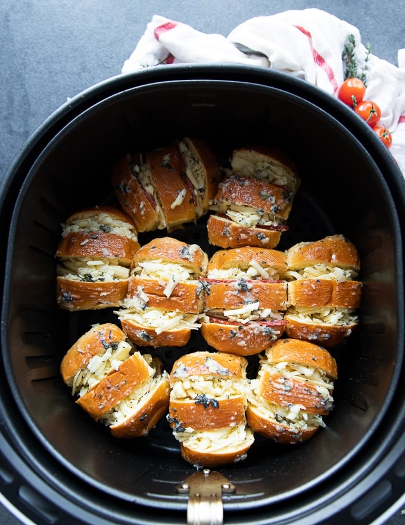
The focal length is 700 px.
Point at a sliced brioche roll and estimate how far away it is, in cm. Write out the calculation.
Position in the image: (209, 407)
Edge pixels: (205, 351), (215, 466)
Apparent size = √((215 − 205)² + (466 − 351)²) = 115 px
Real size ≈ 7.5 cm
Depth = focal length × real size / apparent size = 700 × 7.5 / 115 = 45.7 cm
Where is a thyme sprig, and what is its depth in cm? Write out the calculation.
Position in the image: (353, 61)
Edge pixels: (349, 34), (365, 85)
Apparent size = √((365 − 349)² + (85 − 34)²) = 53 px
Real size ≈ 3.9 cm
Depth = focal length × real size / apparent size = 700 × 3.9 / 53 = 51.5 cm
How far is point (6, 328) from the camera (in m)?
0.423
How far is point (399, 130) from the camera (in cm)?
52.4
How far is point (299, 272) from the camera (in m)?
0.489
